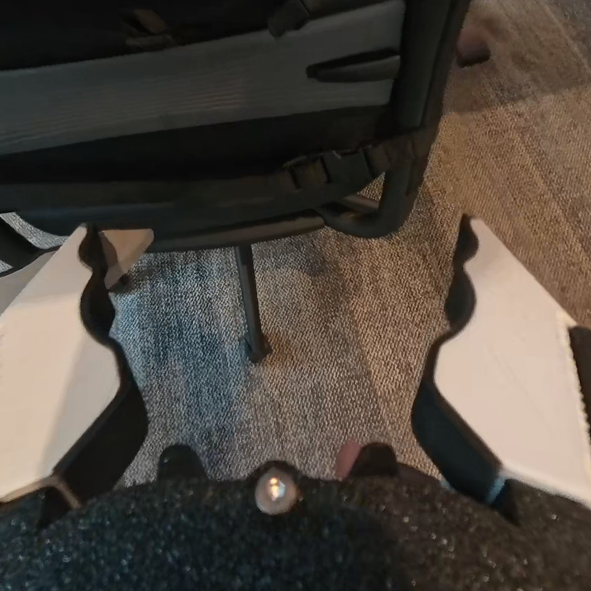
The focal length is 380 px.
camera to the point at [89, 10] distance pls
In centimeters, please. That's 17.9 cm.
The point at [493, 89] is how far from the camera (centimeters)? 93.7 cm.
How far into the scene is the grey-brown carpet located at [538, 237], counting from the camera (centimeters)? It's about 83.7 cm away.
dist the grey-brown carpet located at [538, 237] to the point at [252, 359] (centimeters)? That's roughly 66.3 cm.
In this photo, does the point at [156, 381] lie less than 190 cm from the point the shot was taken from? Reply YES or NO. YES
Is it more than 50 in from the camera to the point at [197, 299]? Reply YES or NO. NO
